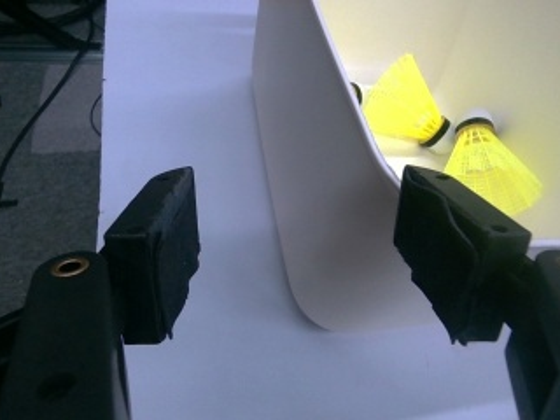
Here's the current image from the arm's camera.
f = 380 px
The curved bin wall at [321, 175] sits 16.4 cm from the camera.
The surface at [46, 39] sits 119.3 cm from the camera.
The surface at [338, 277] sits 17.8 cm from the camera.
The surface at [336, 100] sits 13.8 cm from the camera.
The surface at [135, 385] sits 19.9 cm from the camera.
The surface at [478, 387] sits 23.2 cm from the camera.
